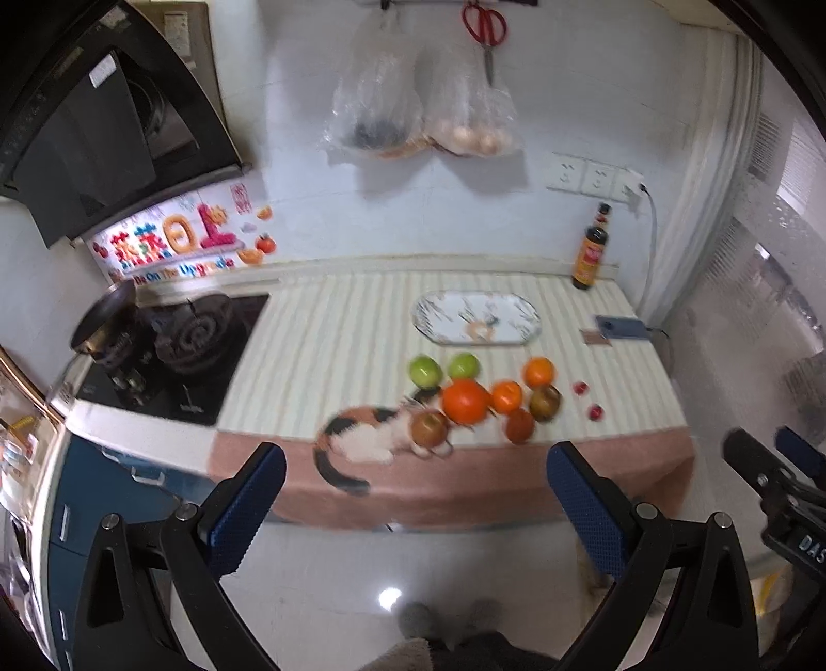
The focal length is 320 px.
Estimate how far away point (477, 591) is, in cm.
89.6
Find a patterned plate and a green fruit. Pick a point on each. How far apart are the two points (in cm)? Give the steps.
Patterned plate: at (451, 318), depth ≈ 67.5 cm
Green fruit: at (465, 364), depth ≈ 55.6 cm
Difference across the image ≈ 9.5 cm
Depth difference = 67.5 - 55.6 = 11.9 cm
Distance = √(difference across the image² + depth difference²) = √(9.5² + 11.9²) = 15.2 cm
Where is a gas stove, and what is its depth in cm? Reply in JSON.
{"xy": [173, 362], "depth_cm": 59.6}
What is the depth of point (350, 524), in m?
0.546
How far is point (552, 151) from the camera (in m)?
0.527
